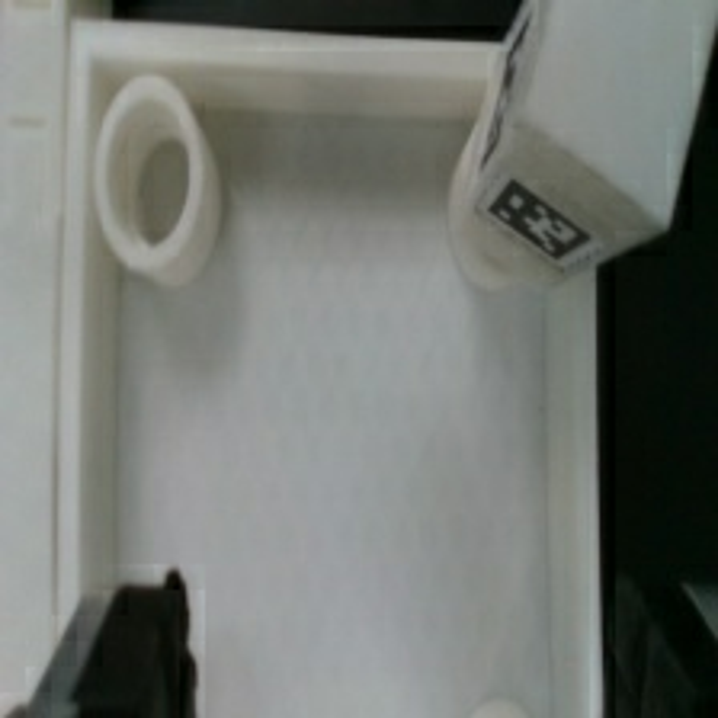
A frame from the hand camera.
Looking at this photo, is the point at (677, 52) or the point at (328, 620) farther from where the picture was taken?
The point at (328, 620).
Report the depth value at the point at (411, 245).
Approx. 18.5 cm.
What's the depth of the point at (152, 113) in this frame?
Approx. 16.3 cm.
How far off is the point at (421, 469) from whoever took this picture?
Approx. 18.3 cm.
What's the range from the camera to the point at (527, 405)?
Approx. 18.5 cm.
